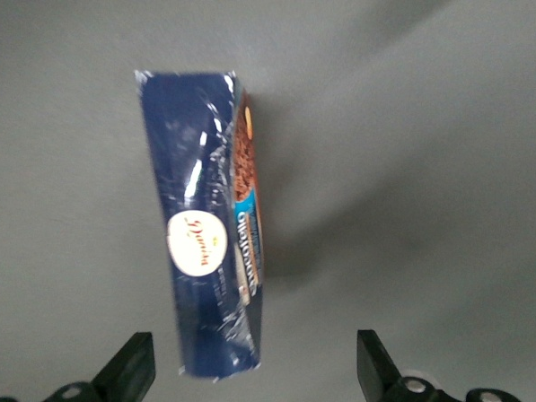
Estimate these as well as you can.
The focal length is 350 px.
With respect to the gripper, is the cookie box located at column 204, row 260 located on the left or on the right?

left

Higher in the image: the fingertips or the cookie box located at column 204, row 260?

the cookie box located at column 204, row 260

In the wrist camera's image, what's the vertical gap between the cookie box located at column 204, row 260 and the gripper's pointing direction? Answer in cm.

up: 4

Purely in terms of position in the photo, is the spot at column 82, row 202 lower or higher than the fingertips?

higher

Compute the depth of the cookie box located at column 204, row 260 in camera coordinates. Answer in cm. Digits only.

14

